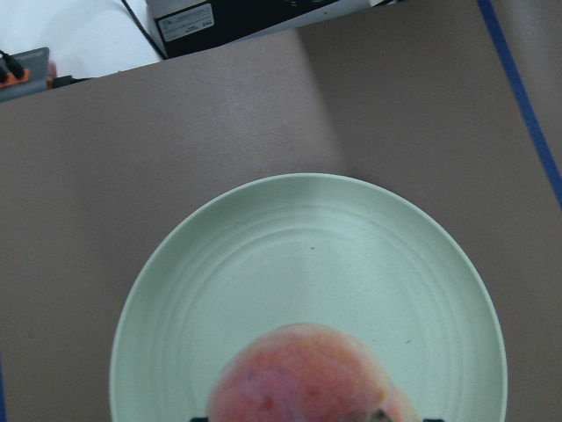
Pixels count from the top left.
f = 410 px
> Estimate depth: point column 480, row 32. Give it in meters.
0.318 meters
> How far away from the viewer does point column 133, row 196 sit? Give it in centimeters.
28.9 centimeters
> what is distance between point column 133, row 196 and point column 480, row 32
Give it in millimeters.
295 millimeters
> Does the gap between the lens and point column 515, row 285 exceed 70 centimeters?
no
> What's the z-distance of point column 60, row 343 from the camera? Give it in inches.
10.5 inches
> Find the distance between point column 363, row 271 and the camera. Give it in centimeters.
27.1 centimeters
